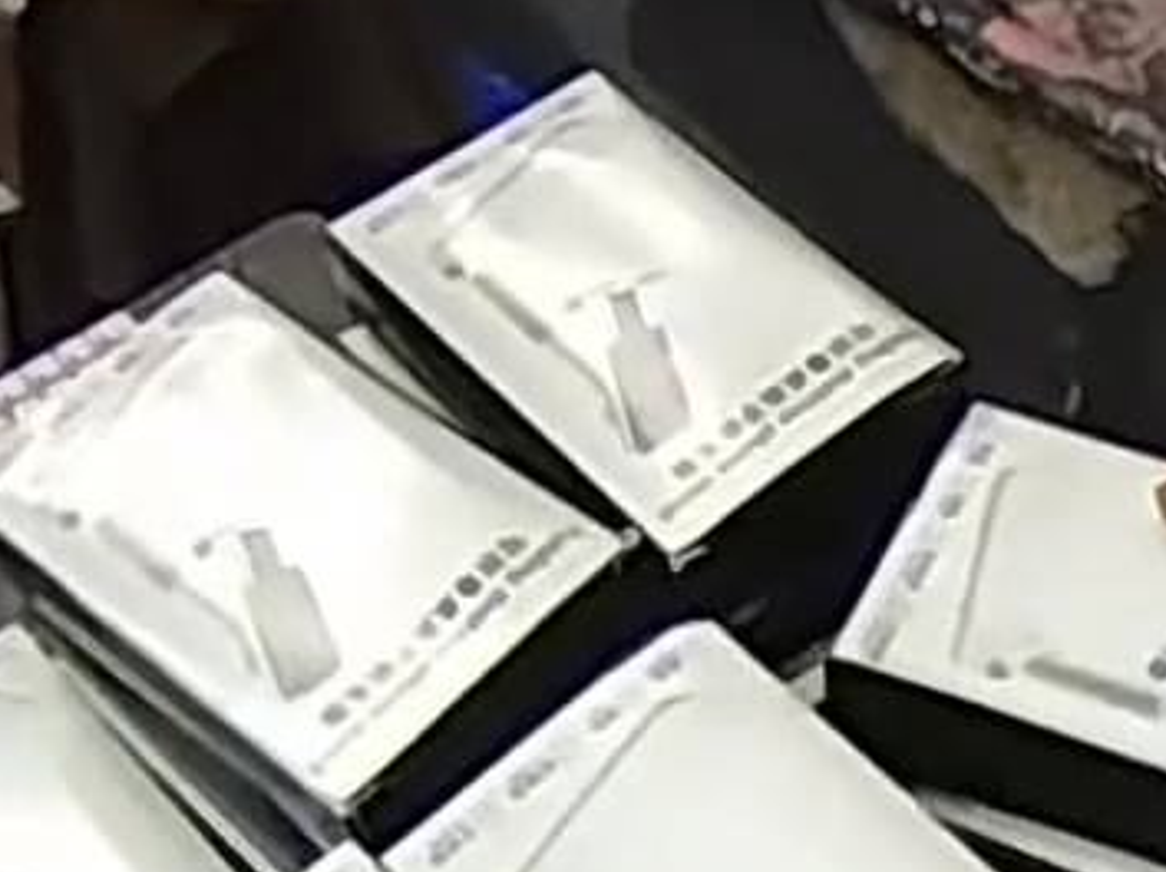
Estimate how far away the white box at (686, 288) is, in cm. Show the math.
Edges: (336, 227), (958, 365)
True size ≈ 12.0 cm
Size in the image = √((958 - 336)² + (365 - 227)²) = 637 px
Focal length ≈ 2430 px
Distance = focal length × true size / size in the image = 2430 × 12.0 / 637 = 45.8 cm
